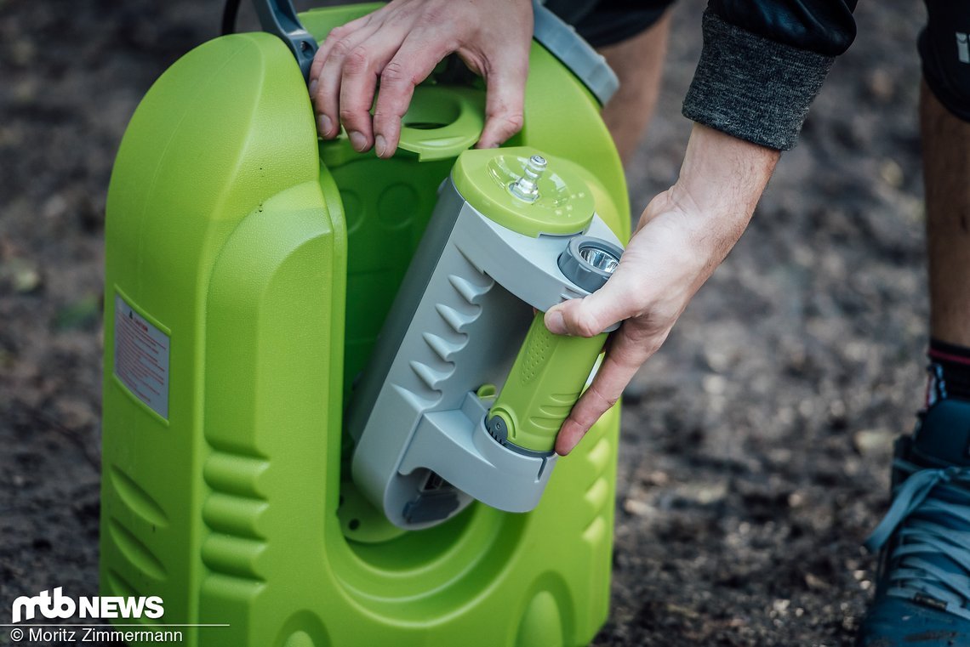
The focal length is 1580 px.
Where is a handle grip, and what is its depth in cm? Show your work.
Position in the image: (542, 388)
Edge pixels: (507, 446), (572, 337)
Apparent size = sqrt((572 - 507)^2 + (446 - 337)^2) = 127 px
Actual size ≈ 8.3 cm
Depth = focal length * actual size / apparent size = 1580 * 8.3 / 127 = 103.3 cm
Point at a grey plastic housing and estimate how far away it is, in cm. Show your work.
Position in the image: (452, 366)
Edge pixels: (411, 529), (496, 224)
Apparent size = sqrt((496 - 411)^2 + (529 - 224)^2) = 317 px
Actual size ≈ 21.6 cm
Depth = focal length * actual size / apparent size = 1580 * 21.6 / 317 = 107.7 cm
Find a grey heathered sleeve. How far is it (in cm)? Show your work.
Position in the image: (753, 85)
Edge pixels: (698, 66), (809, 104)
Apparent size = sqrt((809 - 698)^2 + (104 - 66)^2) = 117 px
Actual size ≈ 7.5 cm
Depth = focal length * actual size / apparent size = 1580 * 7.5 / 117 = 101.3 cm
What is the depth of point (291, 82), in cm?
105.1
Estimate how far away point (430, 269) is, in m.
1.074
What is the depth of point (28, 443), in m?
1.511
